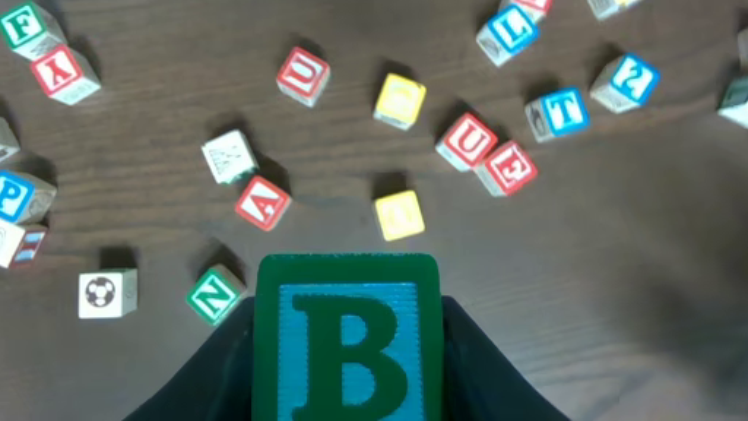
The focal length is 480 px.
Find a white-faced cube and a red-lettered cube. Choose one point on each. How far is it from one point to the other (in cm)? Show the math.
White-faced cube: pixel (107, 296), depth ≈ 33.0 cm
Red-lettered cube: pixel (468, 142), depth ≈ 34.4 cm
Gap in the image plane ≈ 27.7 cm
Depth gap = 34.4 − 33.0 = 1.4 cm
Total distance = √(gap in the image plane² + depth gap²) = √(27.7² + 1.4²) = 27.7 cm
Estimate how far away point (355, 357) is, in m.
0.075
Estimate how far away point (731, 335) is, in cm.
36.0
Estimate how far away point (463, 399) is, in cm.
6.3
